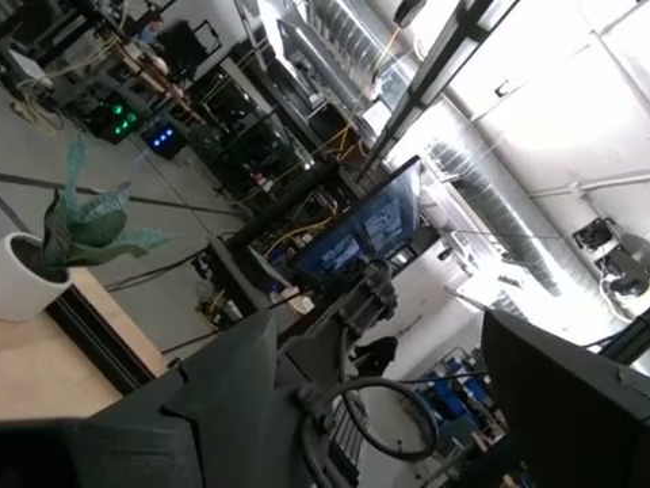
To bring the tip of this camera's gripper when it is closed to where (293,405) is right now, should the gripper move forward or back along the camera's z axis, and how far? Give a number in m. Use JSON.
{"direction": "forward", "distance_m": 0.157}

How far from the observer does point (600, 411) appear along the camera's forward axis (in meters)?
0.064

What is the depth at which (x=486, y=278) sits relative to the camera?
4.856m

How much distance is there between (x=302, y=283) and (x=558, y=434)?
1.120m

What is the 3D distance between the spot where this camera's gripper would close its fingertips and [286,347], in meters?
0.258

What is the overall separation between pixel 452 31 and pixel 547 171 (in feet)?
6.987

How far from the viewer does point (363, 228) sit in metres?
1.215

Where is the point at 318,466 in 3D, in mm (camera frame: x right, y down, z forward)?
(-4, 132, 258)

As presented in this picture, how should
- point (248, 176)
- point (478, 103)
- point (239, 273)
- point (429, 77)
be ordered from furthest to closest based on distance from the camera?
point (248, 176)
point (478, 103)
point (429, 77)
point (239, 273)

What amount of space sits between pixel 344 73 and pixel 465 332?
125.18 inches

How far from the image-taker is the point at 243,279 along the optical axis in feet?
3.699

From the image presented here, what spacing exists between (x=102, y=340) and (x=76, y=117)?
4.246 m

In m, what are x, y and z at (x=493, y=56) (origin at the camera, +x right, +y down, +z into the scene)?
(1.279, -1.423, 3.284)

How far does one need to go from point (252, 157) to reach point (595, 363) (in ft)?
17.142

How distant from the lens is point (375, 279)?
0.497 meters

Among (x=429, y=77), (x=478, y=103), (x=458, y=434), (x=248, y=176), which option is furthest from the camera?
(x=248, y=176)

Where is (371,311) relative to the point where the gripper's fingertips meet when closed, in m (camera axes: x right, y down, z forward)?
(0.036, 0.051, 0.355)

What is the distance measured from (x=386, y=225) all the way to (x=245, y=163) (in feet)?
13.265

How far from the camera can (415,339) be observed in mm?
4909

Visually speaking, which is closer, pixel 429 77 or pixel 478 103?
pixel 429 77

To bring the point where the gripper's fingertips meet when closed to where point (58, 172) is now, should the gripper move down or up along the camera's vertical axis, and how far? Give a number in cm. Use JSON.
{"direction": "up", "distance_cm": 53.0}

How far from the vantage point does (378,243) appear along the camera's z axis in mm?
1409

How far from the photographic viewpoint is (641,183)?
2.916 metres

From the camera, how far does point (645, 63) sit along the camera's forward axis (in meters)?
2.324

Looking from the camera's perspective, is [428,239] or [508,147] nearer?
[508,147]

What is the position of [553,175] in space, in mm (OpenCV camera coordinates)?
(1952, -586, 3679)

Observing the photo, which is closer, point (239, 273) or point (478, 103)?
point (239, 273)
